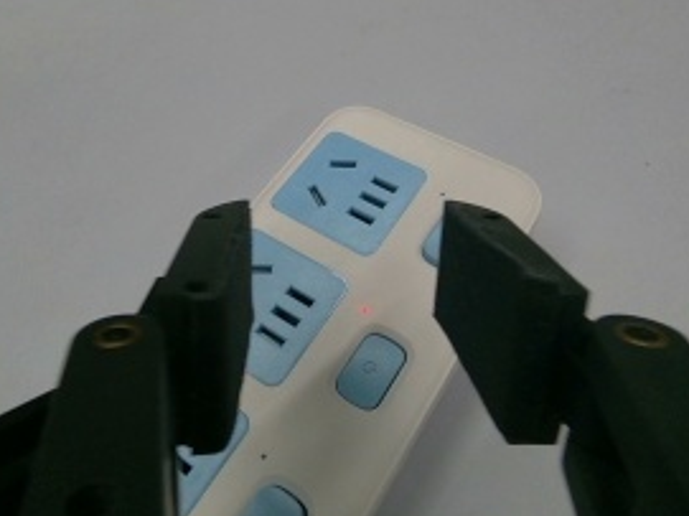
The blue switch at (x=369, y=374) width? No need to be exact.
That'd be about 0.01 m.

